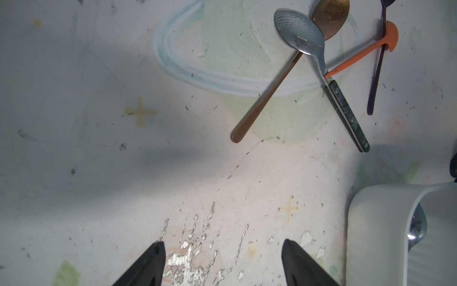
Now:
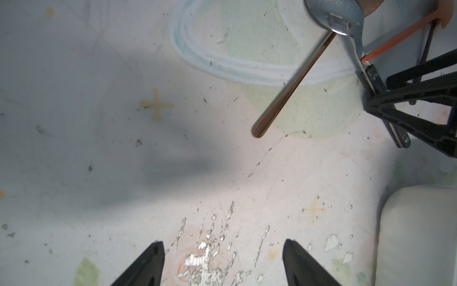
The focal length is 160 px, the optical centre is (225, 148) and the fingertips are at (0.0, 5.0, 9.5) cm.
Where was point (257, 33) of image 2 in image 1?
[234, 50]
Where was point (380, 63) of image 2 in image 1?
[341, 78]
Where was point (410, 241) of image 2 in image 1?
[371, 234]
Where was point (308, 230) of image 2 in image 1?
[284, 227]
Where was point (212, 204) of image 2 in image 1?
[194, 205]
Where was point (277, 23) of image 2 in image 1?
[252, 42]
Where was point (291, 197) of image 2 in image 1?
[268, 197]
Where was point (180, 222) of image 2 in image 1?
[163, 223]
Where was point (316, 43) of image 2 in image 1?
[286, 60]
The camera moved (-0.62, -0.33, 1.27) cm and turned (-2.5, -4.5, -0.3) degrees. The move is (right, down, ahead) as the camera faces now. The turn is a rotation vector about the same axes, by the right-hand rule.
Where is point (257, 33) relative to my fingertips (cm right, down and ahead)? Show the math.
Match in image 1: (234, 50)
Lens distortion: small
Corrected for the turn = (234, 50) rotated by (2.5, 4.5, 0.3) degrees = (248, 39)
Shift in x = 248 − 257 = -9 px, too small to triangulate
Depth ≈ 14.2 cm
Right of the camera ≈ 2.9 cm
Down from the camera ≈ -9.5 cm
Offset = (right, down, depth) − fingertips = (2.9, -9.5, 14.2) − (0.0, 5.0, 9.5) = (2.9, -14.5, 4.7) cm
Would the fingertips close on that exact spot? no
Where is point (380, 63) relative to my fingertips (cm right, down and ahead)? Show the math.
Match in image 1: (341, 78)
Lens distortion: small
Corrected for the turn = (341, 78) rotated by (2.5, 4.5, 0.3) degrees = (365, 65)
Shift in x = 365 − 380 = -15 px
Pixels from centre = 365 − 225 = 140 px
Depth = (focal length × move right − pixels from centre × move ahead) / shift = (160 × (-0.62) − 140 × 1.27) / (-15) = (-99.2 − 177.8) / (-15) = -277 / (-15) = 18.5 cm
Right of the camera ≈ 18.0 cm
Down from the camera ≈ -9.3 cm
Offset = (right, down, depth) − fingertips = (18.0, -9.3, 18.5) − (0.0, 5.0, 9.5) = (18.0, -14.3, 9.0) cm
Would the fingertips close on that exact spot? no
